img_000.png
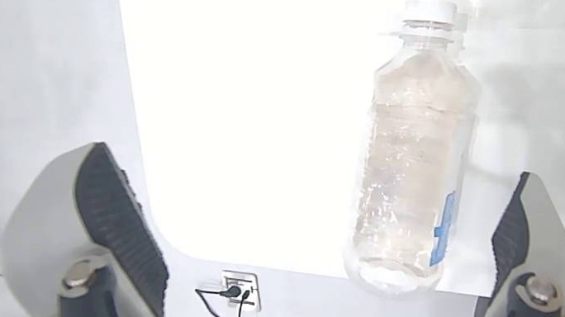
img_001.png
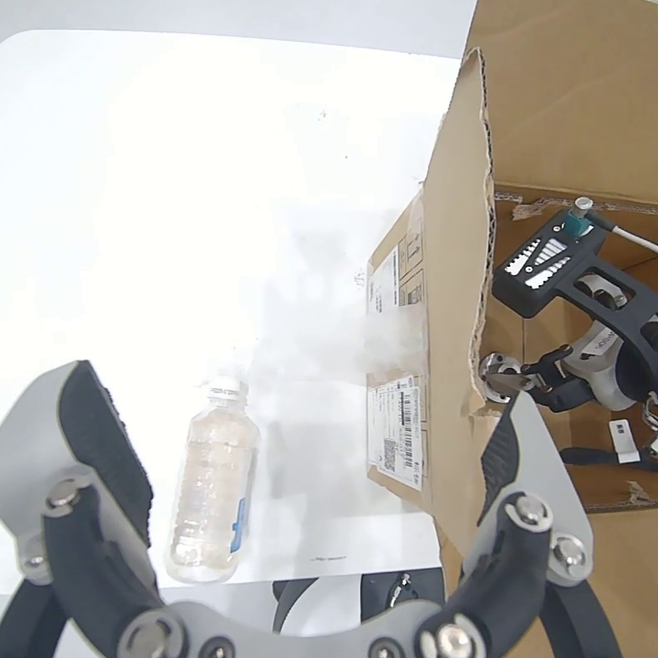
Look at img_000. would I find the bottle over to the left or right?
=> Right
